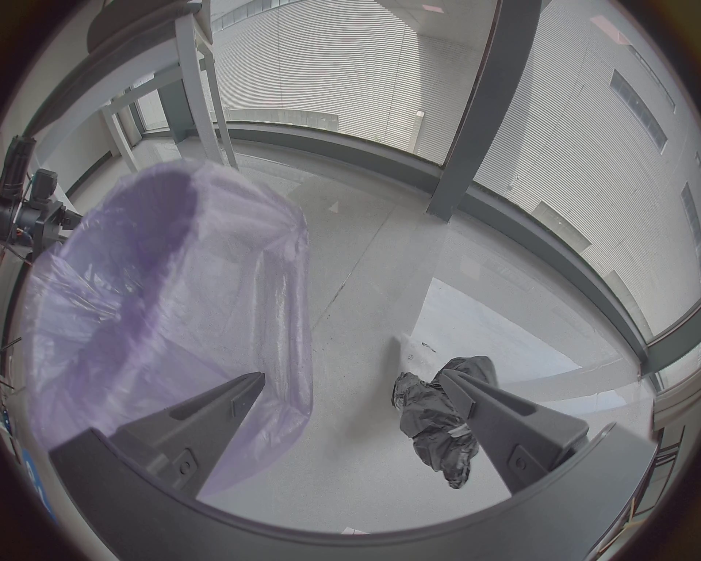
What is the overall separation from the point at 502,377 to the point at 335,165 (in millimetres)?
666

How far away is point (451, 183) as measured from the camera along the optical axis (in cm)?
35.4

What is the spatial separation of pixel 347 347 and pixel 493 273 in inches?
13.76

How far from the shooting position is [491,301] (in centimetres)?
32.1

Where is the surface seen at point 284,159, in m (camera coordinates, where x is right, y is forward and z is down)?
(-0.223, 0.551, -0.413)

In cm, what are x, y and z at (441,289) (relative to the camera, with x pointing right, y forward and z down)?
(16.9, 32.8, 1.4)

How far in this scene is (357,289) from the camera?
0.320 meters

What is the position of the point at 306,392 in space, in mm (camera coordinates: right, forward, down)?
(-63, 242, 156)

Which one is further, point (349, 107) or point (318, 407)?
point (349, 107)

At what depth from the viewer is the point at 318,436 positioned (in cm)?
20.8

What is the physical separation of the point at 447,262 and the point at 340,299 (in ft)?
0.765

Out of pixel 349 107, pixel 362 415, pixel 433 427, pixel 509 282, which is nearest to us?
pixel 433 427

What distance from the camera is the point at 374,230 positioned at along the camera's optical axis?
1.283 feet

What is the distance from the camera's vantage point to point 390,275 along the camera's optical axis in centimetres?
33.8

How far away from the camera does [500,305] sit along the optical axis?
0.318 meters

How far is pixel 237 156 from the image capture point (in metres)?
0.577

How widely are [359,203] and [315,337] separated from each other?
1.049 feet

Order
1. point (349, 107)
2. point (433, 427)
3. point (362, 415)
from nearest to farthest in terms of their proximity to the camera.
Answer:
1. point (433, 427)
2. point (362, 415)
3. point (349, 107)

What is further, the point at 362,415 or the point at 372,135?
the point at 372,135

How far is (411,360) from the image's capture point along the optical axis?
23.5 centimetres

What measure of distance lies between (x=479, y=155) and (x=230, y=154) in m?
0.714

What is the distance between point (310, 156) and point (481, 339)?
69.7 cm

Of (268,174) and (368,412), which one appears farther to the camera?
(268,174)
